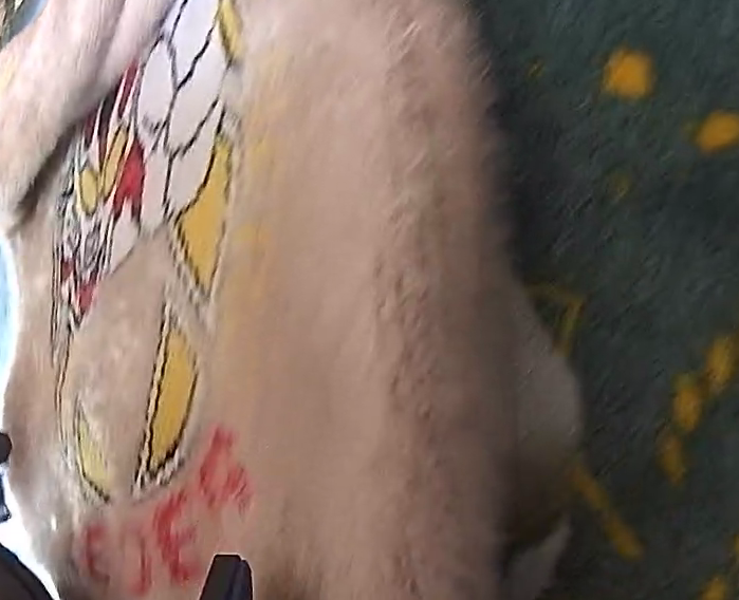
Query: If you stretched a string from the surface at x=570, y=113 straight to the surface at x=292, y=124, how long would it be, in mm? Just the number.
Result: 58
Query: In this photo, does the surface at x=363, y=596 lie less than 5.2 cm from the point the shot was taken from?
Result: No
